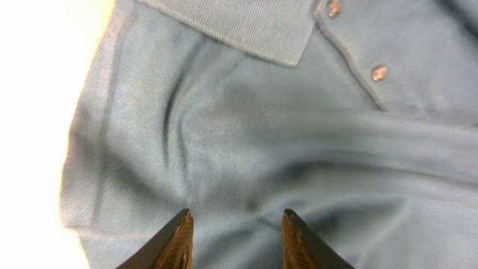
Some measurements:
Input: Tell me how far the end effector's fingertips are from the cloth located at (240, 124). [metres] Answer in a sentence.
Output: I estimate 0.083 m.
